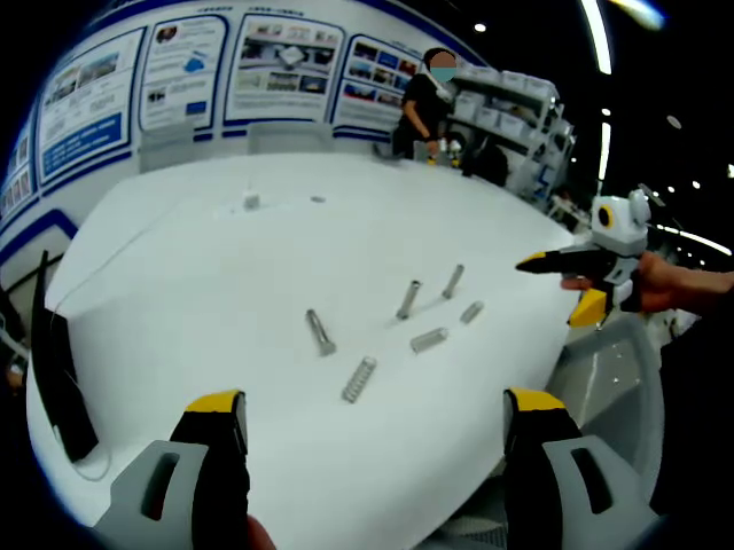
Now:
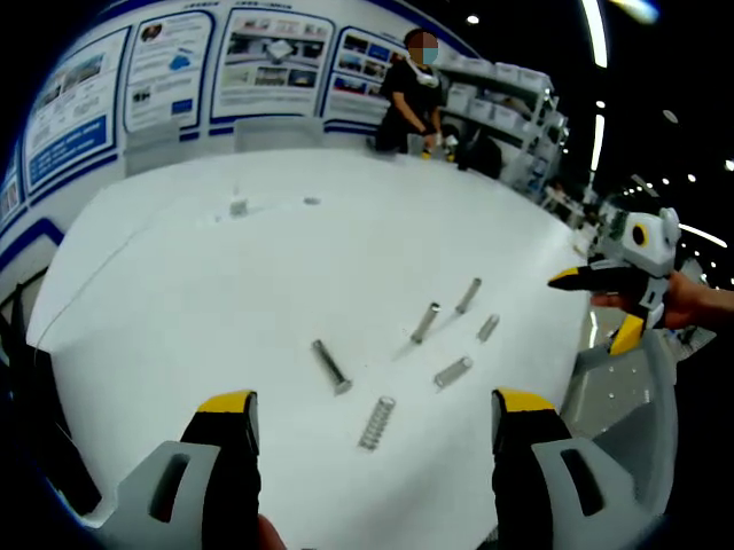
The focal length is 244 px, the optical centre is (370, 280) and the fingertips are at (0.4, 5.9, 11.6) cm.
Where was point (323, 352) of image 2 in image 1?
[314, 320]
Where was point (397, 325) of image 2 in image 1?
[386, 305]
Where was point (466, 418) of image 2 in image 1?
[439, 377]
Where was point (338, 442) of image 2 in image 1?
[322, 397]
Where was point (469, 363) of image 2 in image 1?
[445, 334]
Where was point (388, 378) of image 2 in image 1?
[371, 344]
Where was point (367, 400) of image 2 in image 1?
[351, 361]
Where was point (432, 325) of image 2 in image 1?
[415, 303]
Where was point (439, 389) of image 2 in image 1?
[415, 353]
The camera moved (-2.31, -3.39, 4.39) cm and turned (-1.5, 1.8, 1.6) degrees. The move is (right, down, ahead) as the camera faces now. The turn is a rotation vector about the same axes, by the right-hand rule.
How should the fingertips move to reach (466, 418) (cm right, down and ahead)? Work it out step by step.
Same point in image 1: (439, 377)
Lens distortion: too large to triangulate
Depth ≈ 21.0 cm
Right of the camera ≈ 9.9 cm
Down from the camera ≈ 14.4 cm
Offset = (right, down, depth) - fingertips = (9.9, 14.4, 21.0) - (0.4, 5.9, 11.6) = (9.5, 8.5, 9.4) cm
Is that point where the fingertips would close? no
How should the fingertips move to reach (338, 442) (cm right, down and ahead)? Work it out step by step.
Same point in image 1: (322, 397)
Lens distortion: too large to triangulate
Depth ≈ 17.4 cm
Right of the camera ≈ -2.7 cm
Down from the camera ≈ 13.9 cm
Offset = (right, down, depth) - fingertips = (-2.7, 13.9, 17.4) - (0.4, 5.9, 11.6) = (-3.1, 8.0, 5.8) cm
Is that point where the fingertips would close? no
